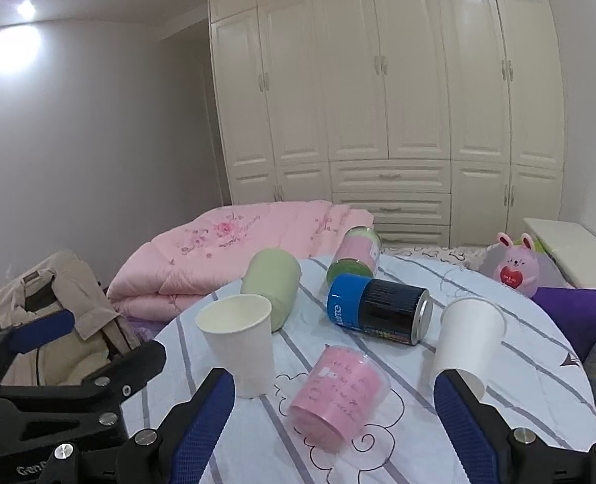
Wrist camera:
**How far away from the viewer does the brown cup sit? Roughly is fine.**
not found

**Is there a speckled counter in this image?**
no

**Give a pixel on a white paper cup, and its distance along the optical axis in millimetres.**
[239, 342], 254 mm

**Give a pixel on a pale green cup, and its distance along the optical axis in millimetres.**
[272, 286], 382 mm

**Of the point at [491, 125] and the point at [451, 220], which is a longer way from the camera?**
the point at [451, 220]

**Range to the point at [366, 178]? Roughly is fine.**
approx. 2000 mm

